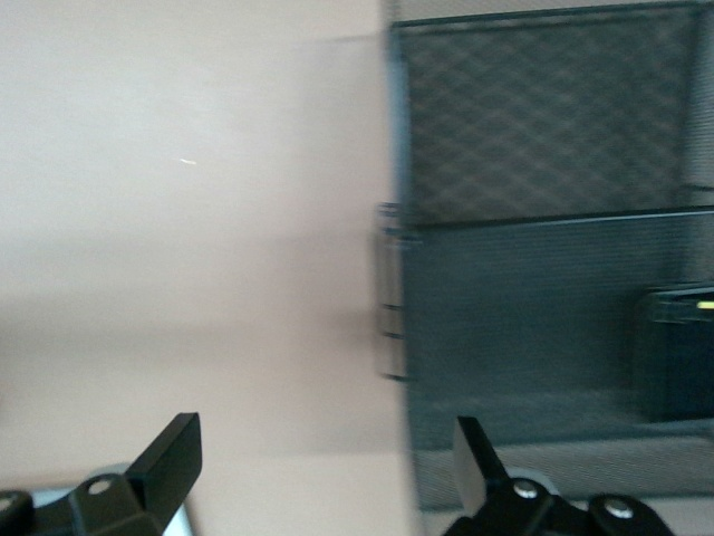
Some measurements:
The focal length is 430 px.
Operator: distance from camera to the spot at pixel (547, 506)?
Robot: around 4 inches
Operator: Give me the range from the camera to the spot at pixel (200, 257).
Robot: around 15 inches
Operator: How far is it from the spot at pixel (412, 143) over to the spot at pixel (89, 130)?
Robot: around 10 inches
